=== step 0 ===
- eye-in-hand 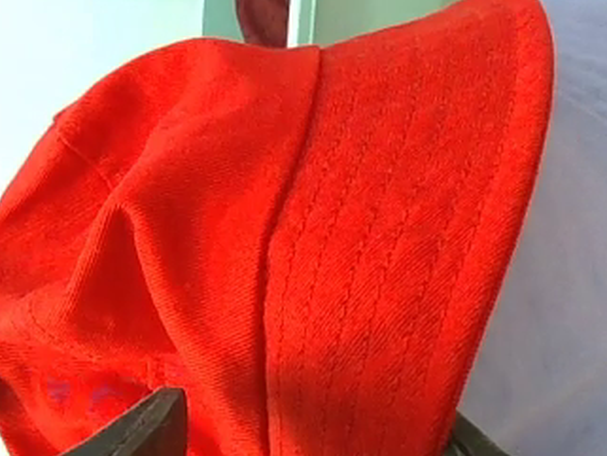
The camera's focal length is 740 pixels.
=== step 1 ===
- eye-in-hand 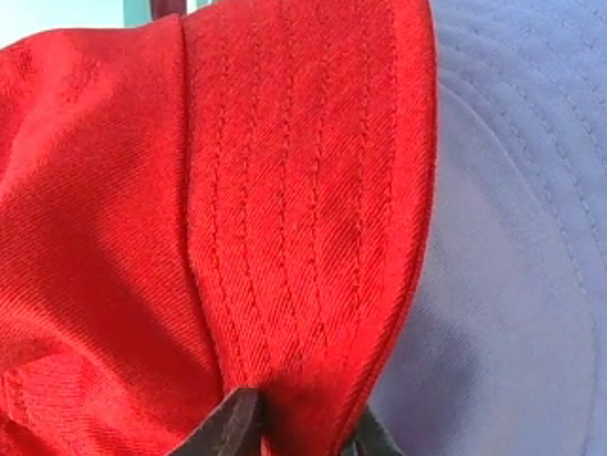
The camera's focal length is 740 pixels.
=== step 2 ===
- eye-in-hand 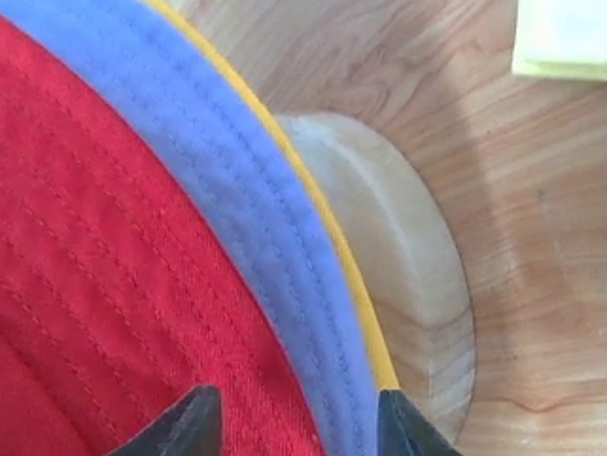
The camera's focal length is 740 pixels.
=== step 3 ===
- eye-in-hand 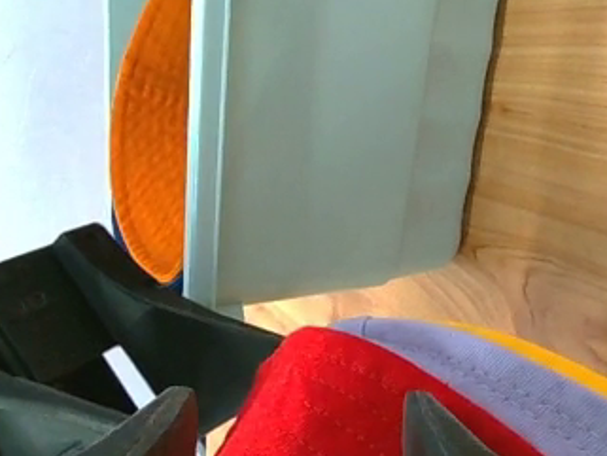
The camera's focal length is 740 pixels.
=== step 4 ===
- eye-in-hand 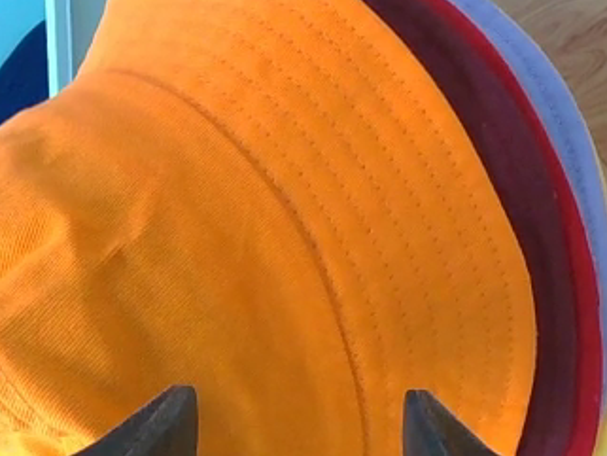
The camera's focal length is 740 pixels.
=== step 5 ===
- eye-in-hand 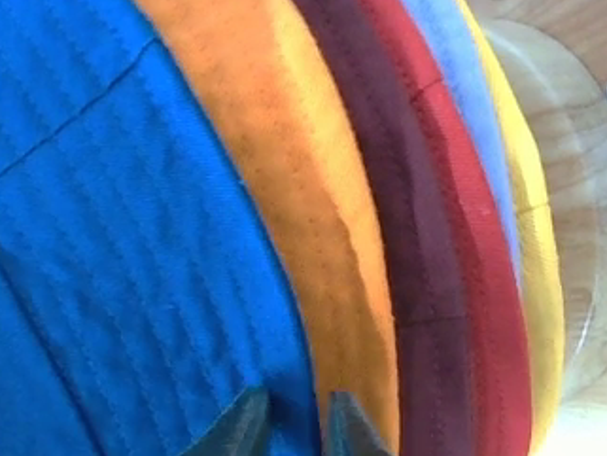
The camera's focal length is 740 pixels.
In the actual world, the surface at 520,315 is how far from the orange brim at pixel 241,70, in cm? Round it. 8 cm
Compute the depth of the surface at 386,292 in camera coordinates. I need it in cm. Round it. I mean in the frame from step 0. 13 cm
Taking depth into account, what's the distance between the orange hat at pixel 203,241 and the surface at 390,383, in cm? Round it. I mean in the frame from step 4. 6 cm
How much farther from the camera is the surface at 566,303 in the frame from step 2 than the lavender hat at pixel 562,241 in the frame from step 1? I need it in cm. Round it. 3 cm
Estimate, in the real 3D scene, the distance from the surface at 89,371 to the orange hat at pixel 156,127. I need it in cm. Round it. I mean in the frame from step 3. 19 cm
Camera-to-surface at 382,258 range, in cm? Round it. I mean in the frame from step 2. 24 cm
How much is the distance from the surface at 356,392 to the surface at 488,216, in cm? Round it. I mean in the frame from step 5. 4 cm
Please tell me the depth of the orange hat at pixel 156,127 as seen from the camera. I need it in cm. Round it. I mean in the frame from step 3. 44 cm
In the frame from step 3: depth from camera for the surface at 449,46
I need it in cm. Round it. 33 cm
